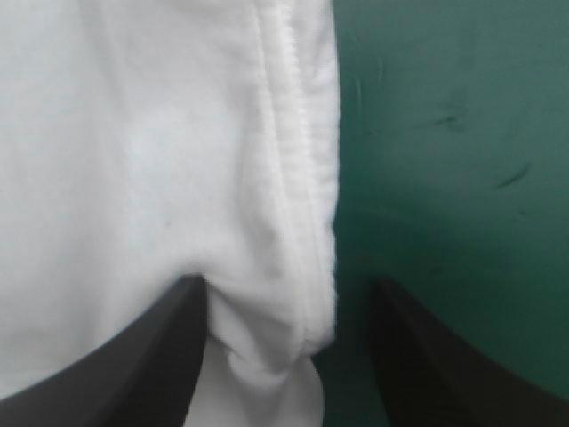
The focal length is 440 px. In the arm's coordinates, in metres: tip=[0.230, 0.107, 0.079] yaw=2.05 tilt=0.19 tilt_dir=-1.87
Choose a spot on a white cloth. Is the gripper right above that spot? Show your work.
White cloth: pixel (169, 126)
Spot straight below the gripper: (288, 308)
Gap right in the picture ~ -0.032 m
Gap up in the picture ~ 0.049 m
Picture right, in the arm's axes = (cos(yaw), sin(yaw)) = (cos(2.05), sin(2.05)) = (-0.461, 0.887)
Picture up, in the arm's axes = (-sin(yaw), cos(yaw)) = (-0.887, -0.461)
Move = gap right * picture right + gap up * picture up = -0.032 * (-0.461, 0.887) + 0.049 * (-0.887, -0.461) = (-0.029, -0.051) m
Goal = tip + move = (0.230, 0.107) + (-0.029, -0.051) = (0.201, 0.056) m
Length of the move = sqrt((-0.029)**2 + (-0.051)**2) = 0.059 m
Lined up (within 0.02 m)? 0.059 >= 0.02, so no
